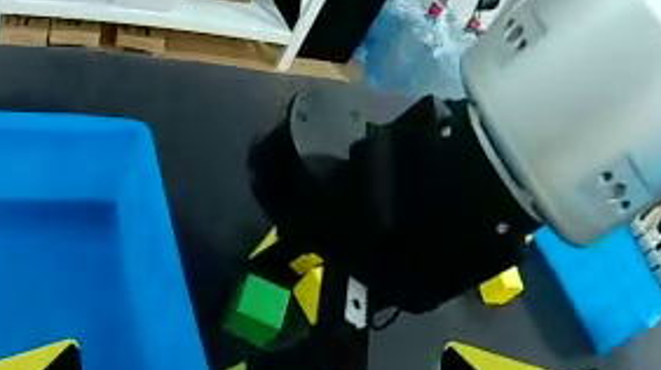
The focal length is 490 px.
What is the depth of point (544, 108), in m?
0.141
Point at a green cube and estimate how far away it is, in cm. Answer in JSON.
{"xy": [261, 305], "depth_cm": 29.3}
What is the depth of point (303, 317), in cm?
33.1
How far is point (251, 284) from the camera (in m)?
0.301
